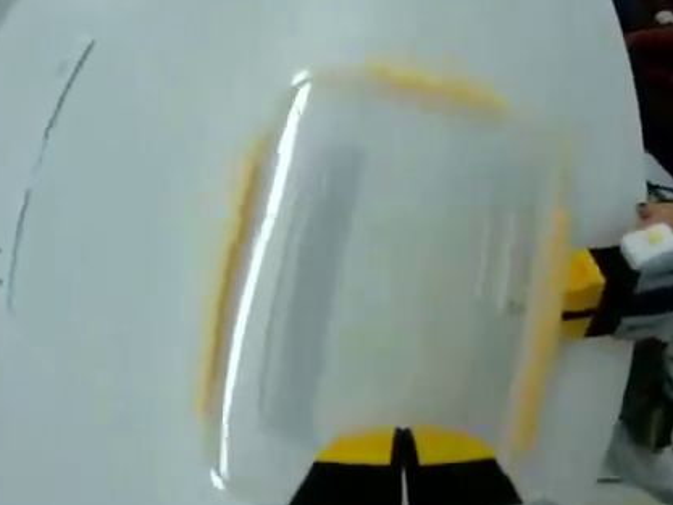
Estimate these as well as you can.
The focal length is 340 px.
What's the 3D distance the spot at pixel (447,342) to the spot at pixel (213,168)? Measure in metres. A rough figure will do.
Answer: 0.19
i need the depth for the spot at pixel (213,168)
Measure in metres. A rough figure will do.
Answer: 0.21
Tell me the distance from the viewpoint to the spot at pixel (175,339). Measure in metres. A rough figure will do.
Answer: 0.20
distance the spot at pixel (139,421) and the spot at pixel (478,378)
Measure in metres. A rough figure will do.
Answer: 0.25
